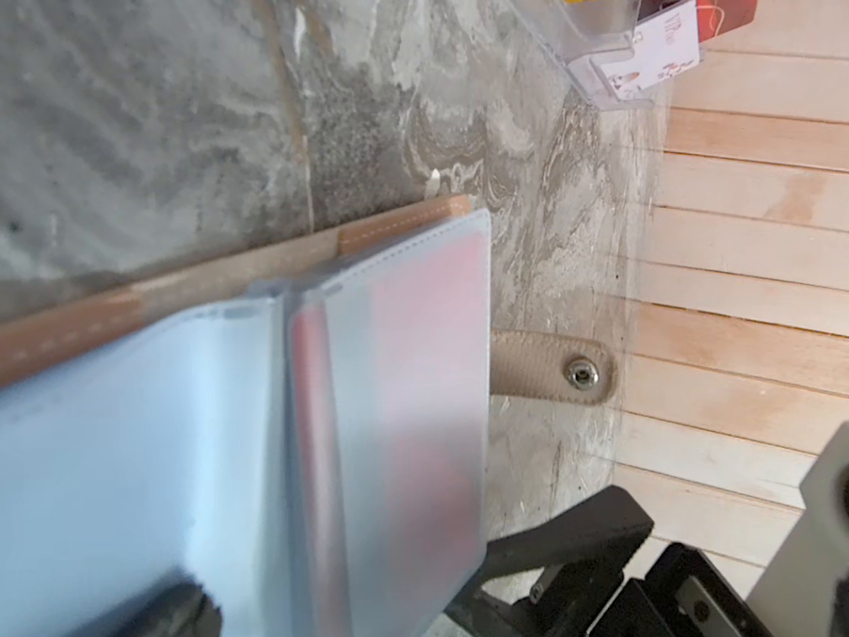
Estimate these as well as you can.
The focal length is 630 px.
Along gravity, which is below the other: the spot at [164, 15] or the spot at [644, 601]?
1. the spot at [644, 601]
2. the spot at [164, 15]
2
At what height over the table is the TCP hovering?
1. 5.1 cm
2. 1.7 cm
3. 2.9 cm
1
